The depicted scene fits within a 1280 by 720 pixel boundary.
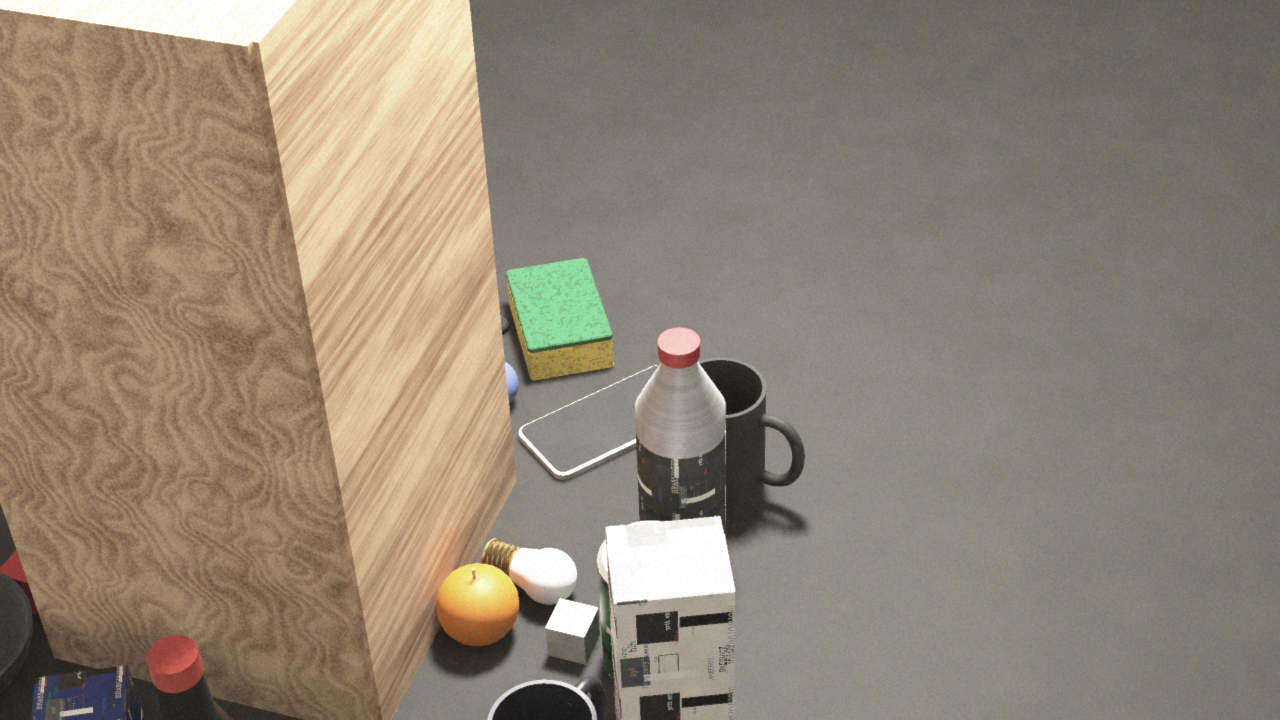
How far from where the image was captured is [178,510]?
1.266 m

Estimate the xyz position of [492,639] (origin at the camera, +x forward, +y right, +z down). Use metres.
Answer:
(1.405, -0.108, 0.205)

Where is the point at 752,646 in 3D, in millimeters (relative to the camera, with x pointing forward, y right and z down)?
(1418, 83, 212)

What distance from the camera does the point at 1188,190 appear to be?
6.018 ft

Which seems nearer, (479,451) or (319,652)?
(319,652)

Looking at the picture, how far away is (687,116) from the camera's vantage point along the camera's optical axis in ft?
6.419

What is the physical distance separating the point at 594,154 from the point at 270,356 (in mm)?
813

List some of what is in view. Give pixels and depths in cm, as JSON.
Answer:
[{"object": "bulb", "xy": [534, 570], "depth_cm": 143.1}, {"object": "sponge", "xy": [560, 319], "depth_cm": 165.4}]

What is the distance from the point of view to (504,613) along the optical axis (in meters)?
1.398

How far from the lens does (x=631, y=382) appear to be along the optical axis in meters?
1.634

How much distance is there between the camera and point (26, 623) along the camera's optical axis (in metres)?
1.410

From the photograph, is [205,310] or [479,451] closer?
[205,310]

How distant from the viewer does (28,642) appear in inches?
54.46

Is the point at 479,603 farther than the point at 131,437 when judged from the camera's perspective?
Yes

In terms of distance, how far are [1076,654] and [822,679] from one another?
0.188 meters

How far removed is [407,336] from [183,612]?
0.858ft

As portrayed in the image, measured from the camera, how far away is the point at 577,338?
1634mm

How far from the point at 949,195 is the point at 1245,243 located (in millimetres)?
276
